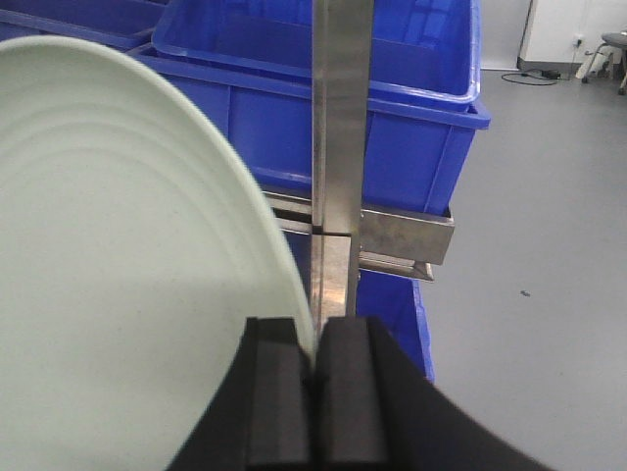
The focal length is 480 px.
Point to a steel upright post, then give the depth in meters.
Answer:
(342, 158), 0.567 meters

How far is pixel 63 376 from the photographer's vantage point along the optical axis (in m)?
0.170

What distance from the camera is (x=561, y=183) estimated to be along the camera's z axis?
2288 millimetres

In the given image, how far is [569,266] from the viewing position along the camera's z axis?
174.4cm

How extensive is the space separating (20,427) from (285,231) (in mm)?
457

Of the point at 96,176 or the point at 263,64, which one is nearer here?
the point at 96,176

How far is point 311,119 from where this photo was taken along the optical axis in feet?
2.035

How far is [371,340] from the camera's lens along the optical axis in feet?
0.341

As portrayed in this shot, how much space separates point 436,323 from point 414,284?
468mm

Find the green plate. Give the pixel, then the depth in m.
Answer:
(118, 265), 0.164 m

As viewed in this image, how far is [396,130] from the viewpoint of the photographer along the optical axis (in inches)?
24.20

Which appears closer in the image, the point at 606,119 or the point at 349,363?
the point at 349,363

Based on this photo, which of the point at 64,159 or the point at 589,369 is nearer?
the point at 64,159

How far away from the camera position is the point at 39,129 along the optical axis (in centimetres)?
15.9

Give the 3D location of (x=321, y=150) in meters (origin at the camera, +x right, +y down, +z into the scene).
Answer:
(0.010, -0.080, 0.571)

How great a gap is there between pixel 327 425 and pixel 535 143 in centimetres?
295.1

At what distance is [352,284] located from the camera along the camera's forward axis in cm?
60.0

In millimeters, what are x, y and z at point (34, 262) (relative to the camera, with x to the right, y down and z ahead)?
(-98, 16, 172)

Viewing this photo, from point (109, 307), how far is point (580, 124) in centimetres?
333.8
